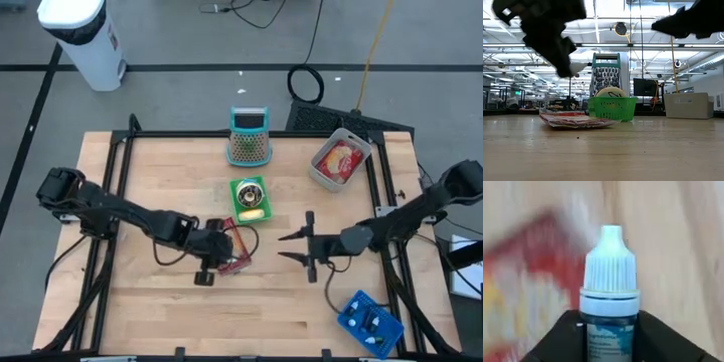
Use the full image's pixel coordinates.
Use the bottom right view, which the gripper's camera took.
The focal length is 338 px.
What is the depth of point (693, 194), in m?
0.209
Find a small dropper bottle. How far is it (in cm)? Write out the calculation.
Pixel: (608, 322)
Edges: (579, 311), (638, 311)
Apparent size = 638 - 579 = 59 px
Real size ~ 1.6 cm
Depth = focal length * real size / apparent size = 338 * 1.6 / 59 = 9.2 cm
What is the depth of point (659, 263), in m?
0.199
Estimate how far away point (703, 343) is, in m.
0.190
